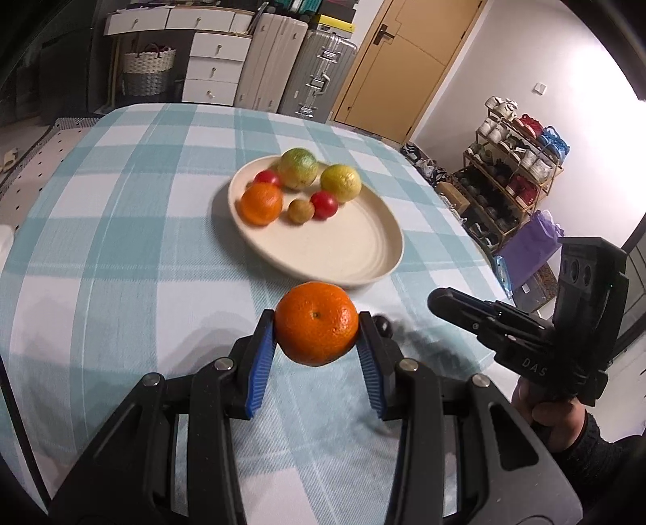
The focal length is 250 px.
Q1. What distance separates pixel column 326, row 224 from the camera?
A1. 278 millimetres

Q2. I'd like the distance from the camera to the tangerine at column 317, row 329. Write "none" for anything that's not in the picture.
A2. 104 millimetres

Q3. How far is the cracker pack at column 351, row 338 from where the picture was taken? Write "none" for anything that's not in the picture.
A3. none

